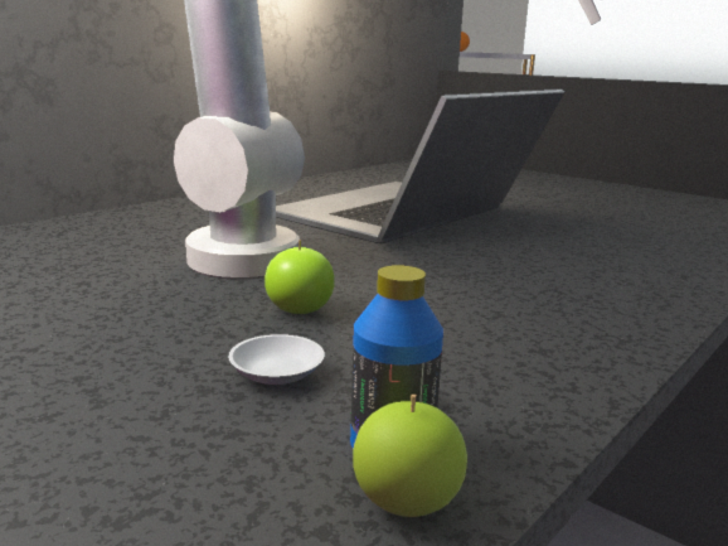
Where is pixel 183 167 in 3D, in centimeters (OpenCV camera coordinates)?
(-20.7, -12.1, 75.1)

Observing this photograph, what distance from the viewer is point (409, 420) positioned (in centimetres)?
36.5

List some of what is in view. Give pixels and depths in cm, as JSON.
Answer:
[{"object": "bowl", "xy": [276, 358], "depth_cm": 55.8}, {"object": "bottle", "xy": [396, 347], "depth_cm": 39.8}, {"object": "laptop", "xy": [442, 169], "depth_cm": 91.4}]

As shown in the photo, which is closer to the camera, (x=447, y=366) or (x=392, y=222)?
(x=447, y=366)

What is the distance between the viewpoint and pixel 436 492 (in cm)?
35.4

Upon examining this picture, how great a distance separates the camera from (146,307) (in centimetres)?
67.0

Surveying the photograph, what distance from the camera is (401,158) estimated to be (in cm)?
163.5

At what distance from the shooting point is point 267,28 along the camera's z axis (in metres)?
1.229

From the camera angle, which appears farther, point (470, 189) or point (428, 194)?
point (470, 189)

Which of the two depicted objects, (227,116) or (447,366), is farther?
(227,116)

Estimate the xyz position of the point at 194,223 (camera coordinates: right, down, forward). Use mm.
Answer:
(-257, -75, 993)

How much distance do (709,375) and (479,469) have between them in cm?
118.3

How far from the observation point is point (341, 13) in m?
1.366

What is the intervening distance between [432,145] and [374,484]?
1.872 ft

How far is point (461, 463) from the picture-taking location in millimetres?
365

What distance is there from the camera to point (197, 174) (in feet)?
2.441

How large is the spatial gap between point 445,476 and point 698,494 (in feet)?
4.525

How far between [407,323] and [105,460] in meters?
0.214
